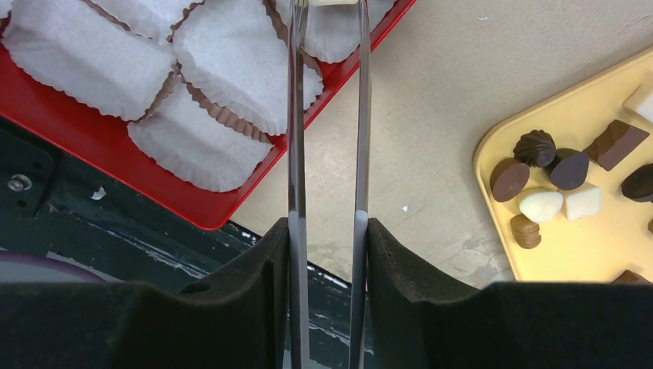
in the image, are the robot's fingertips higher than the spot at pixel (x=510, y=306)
yes
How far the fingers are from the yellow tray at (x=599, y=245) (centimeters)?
31.4 cm
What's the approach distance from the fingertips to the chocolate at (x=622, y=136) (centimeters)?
10.2 cm
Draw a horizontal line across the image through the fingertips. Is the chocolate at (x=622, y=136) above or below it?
above
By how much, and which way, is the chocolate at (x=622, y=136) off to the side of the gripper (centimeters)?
right 21.6 cm
